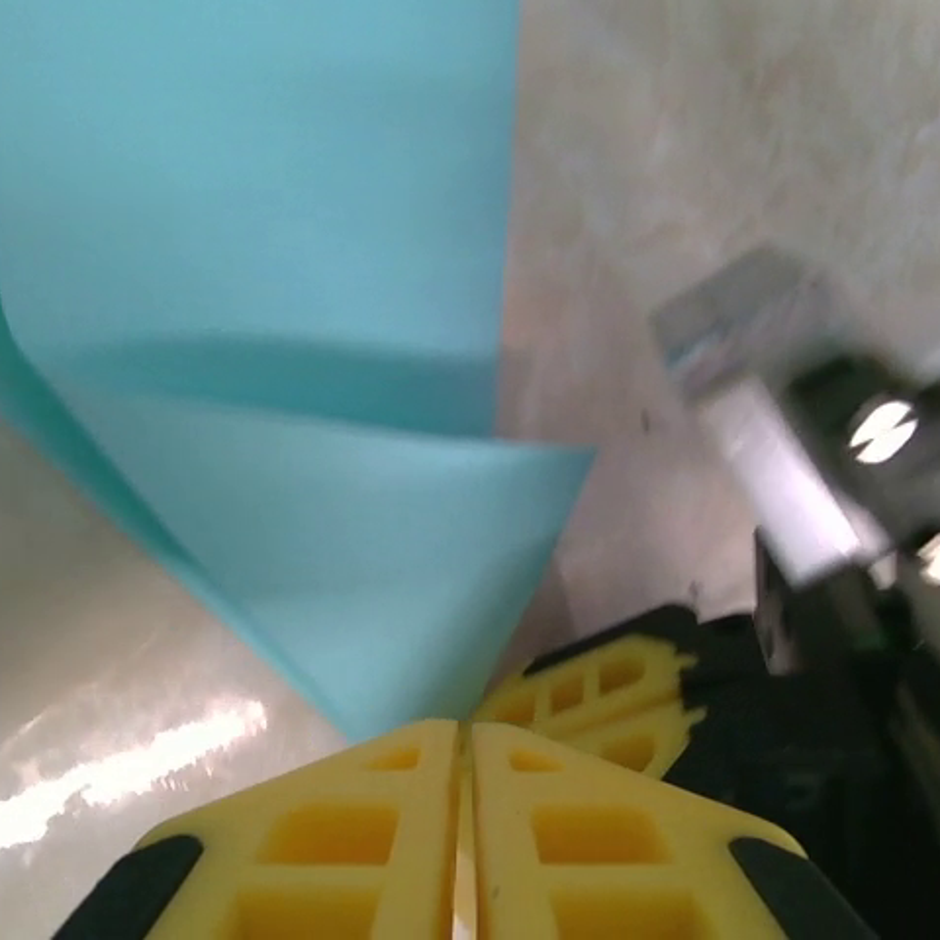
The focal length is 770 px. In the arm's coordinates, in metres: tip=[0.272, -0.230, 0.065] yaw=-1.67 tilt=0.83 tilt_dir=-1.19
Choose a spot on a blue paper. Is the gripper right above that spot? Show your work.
Blue paper: pixel (239, 206)
Where the gripper would land: (255, 653)
Offset right in the picture ~ -0.001 m
Offset up in the picture ~ 0.073 m
Picture right, in the arm's axes = (cos(yaw), sin(yaw)) = (cos(-1.67), sin(-1.67)) = (-0.099, -0.995)
Picture up, in the arm's axes = (-sin(yaw), cos(yaw)) = (0.995, -0.099)
Move = offset right * picture right + offset up * picture up = -0.001 * (-0.099, -0.995) + 0.073 * (0.995, -0.099) = (0.073, -0.006) m
Target = tip + move = (0.272, -0.230) + (0.073, -0.006) = (0.345, -0.236) m
Distance to move = sqrt(0.073**2 + (-0.006)**2) = 0.073 m
Lined up (within 0.02 m)? 0.073 >= 0.02, so no
